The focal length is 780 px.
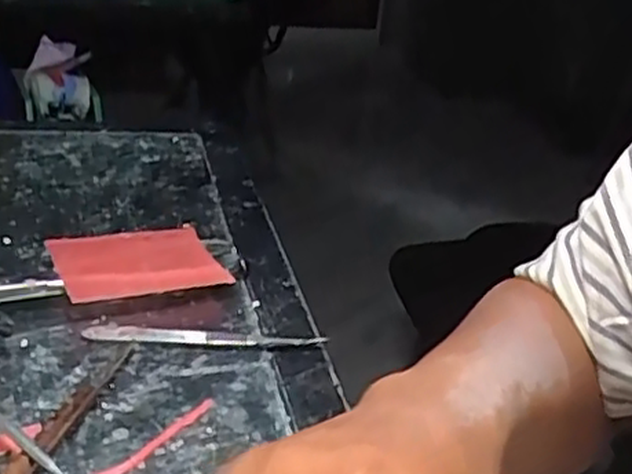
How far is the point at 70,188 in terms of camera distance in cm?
61.1

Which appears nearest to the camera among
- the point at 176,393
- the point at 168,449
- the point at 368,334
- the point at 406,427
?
the point at 406,427

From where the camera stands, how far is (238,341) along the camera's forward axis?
448mm

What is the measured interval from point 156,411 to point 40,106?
2.737 feet

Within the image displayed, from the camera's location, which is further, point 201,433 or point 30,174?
point 30,174

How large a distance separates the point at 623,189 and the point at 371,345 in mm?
1388

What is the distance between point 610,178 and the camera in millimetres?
406

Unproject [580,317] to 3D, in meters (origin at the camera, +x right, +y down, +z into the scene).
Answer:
(0.136, 0.042, 0.408)

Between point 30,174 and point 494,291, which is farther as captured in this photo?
point 30,174

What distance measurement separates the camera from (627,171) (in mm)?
402

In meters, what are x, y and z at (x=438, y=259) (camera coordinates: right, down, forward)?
(0.198, 0.037, 1.274)

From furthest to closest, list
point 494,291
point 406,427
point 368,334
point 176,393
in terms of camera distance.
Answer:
point 368,334, point 494,291, point 176,393, point 406,427

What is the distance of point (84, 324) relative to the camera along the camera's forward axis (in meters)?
0.449

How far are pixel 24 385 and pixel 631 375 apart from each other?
1.019ft

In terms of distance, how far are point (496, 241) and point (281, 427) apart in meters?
0.988

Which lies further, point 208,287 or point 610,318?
point 208,287

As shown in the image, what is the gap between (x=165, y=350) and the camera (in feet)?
1.431

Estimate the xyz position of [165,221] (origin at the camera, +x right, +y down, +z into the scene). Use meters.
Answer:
(-0.110, -0.012, 0.573)

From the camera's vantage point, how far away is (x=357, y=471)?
8.42 inches

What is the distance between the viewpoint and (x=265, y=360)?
44.1cm

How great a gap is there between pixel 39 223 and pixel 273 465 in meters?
0.380

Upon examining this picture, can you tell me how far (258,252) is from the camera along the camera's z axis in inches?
21.77

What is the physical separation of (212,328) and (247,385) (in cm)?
5.1
